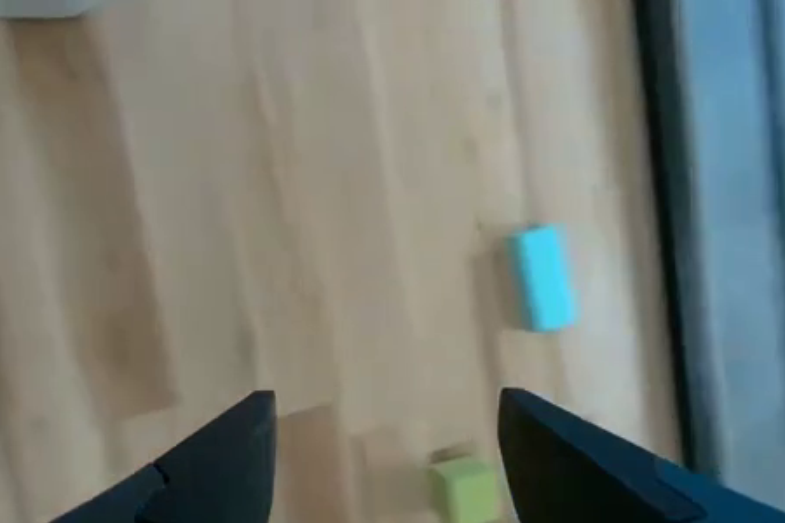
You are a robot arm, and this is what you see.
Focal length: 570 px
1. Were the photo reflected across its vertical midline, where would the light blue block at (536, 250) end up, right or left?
Left.
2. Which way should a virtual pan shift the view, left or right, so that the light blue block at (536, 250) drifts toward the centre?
Right.
